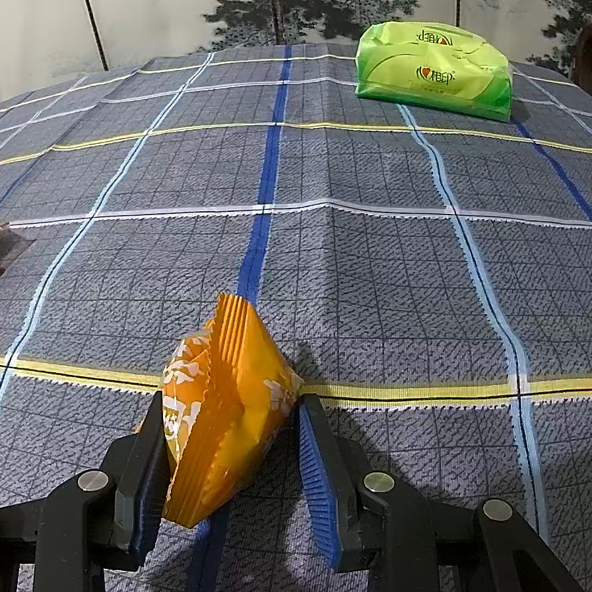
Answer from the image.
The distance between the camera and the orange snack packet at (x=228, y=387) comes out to 102 millimetres.
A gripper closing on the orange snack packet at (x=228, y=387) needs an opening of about 32 millimetres.
